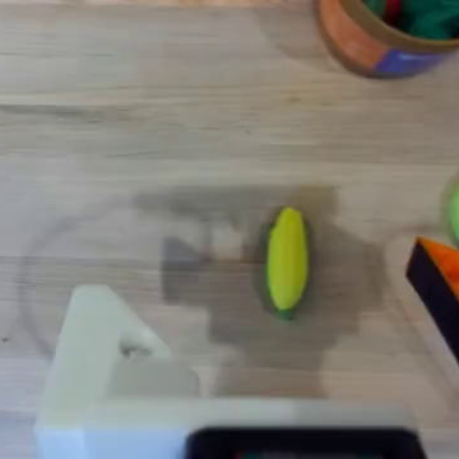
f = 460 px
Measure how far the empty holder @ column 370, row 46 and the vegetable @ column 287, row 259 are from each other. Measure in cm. 17.4
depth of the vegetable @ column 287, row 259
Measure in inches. 15.0
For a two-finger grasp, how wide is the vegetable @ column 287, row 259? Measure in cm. 3.2
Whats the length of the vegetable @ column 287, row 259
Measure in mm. 92
